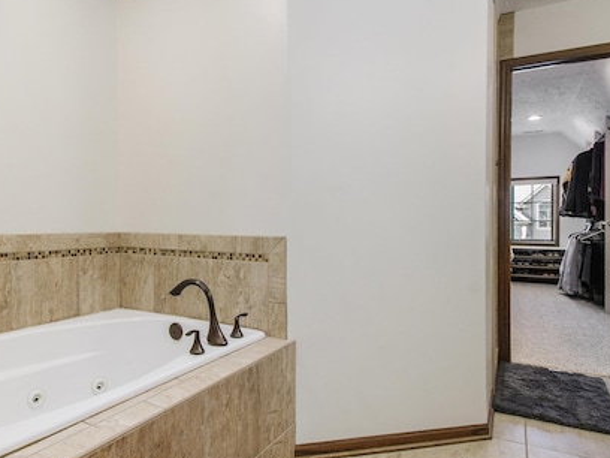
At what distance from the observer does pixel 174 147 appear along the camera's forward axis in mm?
2268

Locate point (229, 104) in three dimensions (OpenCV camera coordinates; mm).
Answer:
(-365, -592, 2095)

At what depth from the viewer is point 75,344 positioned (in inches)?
77.5

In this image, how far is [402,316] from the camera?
83.0 inches

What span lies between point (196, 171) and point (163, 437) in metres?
1.32

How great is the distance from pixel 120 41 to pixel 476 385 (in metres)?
2.56

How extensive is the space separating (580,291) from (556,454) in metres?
4.52

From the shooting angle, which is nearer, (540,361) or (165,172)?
(165,172)

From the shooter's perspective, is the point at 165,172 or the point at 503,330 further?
the point at 503,330

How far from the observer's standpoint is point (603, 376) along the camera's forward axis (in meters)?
3.17

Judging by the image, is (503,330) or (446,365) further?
(503,330)

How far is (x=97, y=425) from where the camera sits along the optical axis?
1111 millimetres

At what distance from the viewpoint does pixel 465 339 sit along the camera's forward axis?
2189 millimetres

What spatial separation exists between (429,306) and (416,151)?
698mm

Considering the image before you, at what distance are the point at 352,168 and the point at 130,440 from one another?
138 centimetres

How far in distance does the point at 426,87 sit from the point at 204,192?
1134 mm

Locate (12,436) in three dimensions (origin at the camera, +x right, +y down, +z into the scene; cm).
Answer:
(-69, 49, 98)

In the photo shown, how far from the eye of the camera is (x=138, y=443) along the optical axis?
114 cm

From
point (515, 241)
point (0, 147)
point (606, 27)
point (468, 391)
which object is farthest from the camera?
point (515, 241)

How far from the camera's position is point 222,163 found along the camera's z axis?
212 centimetres

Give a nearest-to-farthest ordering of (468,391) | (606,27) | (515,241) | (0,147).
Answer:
(0,147) → (468,391) → (606,27) → (515,241)

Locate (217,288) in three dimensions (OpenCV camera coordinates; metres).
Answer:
(-0.43, 0.29, 2.16)

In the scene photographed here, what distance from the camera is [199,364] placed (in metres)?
1.58
